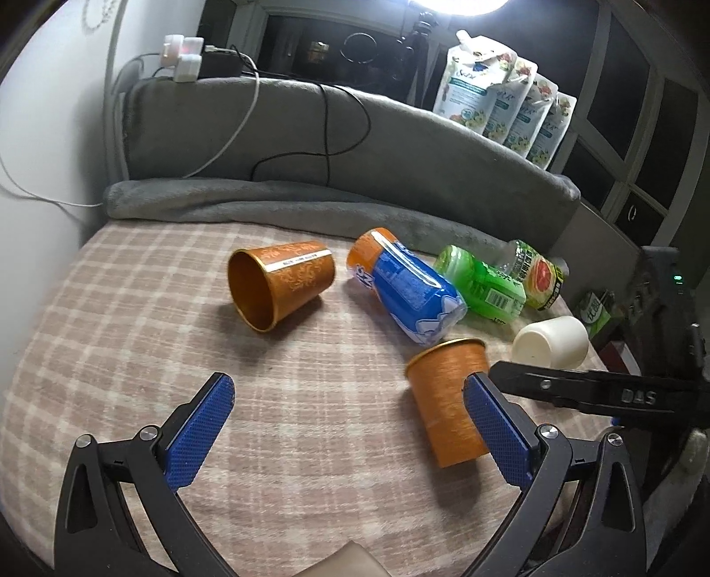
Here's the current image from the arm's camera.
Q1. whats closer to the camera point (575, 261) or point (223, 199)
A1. Point (223, 199).

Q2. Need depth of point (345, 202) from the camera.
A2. 35.8 centimetres.

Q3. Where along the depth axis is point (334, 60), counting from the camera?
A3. 77.9 centimetres.

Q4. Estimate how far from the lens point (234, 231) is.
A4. 32.5 centimetres.

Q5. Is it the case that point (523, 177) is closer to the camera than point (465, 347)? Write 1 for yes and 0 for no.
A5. 0

